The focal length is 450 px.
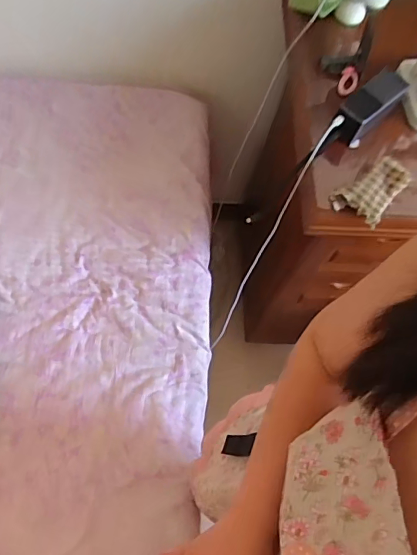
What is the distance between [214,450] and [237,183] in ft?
3.488

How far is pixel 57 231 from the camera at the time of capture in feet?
3.439

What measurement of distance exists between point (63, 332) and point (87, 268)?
15.9 centimetres

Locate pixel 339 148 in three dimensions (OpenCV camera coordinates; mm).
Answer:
(211, -197, 879)

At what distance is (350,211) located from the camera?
82.1 cm

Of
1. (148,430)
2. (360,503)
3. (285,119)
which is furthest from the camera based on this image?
(285,119)

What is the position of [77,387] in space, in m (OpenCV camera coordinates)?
(-0.269, 0.227, 0.869)

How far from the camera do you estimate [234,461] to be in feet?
2.070

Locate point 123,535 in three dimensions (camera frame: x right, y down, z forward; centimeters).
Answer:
(-15.3, 47.2, 72.4)

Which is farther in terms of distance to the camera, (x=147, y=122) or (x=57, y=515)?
(x=147, y=122)

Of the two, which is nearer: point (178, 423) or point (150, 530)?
point (150, 530)

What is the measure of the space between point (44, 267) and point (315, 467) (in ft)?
2.733

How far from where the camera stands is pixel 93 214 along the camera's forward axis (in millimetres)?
1053

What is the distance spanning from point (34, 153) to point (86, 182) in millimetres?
148

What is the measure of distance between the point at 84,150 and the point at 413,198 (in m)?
0.736

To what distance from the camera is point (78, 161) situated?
1161 mm

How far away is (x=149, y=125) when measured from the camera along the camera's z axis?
4.117 ft

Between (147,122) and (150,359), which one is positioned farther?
(147,122)

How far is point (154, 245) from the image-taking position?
108.0cm

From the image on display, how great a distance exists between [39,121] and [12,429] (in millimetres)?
756

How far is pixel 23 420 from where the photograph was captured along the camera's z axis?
0.814m

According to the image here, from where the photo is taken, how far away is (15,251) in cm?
100.8

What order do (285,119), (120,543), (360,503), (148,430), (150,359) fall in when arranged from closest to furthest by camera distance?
(360,503) < (120,543) < (148,430) < (150,359) < (285,119)
